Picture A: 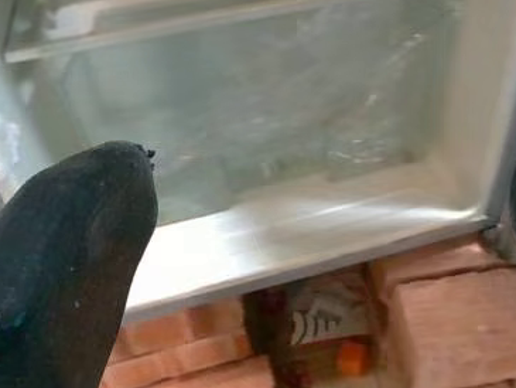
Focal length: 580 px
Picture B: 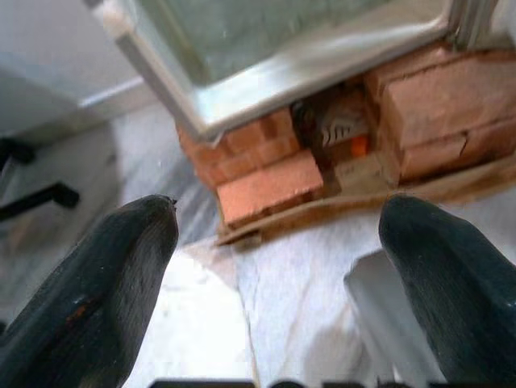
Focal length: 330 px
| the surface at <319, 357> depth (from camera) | 53.9cm |
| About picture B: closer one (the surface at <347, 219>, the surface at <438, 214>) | the surface at <438, 214> |
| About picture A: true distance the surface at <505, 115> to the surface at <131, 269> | 44.8cm |
